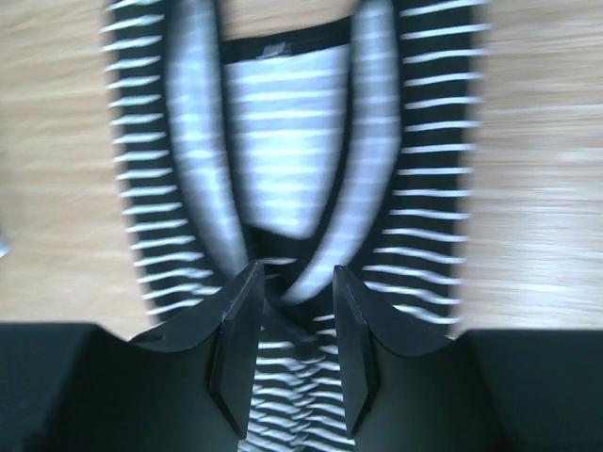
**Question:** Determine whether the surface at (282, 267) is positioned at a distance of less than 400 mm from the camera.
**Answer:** Yes

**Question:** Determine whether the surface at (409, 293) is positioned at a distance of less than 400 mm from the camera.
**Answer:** Yes

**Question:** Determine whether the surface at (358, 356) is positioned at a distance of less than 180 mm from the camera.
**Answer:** Yes

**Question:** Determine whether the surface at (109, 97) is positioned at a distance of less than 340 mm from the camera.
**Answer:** Yes

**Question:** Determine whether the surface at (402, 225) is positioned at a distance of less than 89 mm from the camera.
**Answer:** No

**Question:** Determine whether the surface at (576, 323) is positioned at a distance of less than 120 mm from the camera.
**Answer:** No

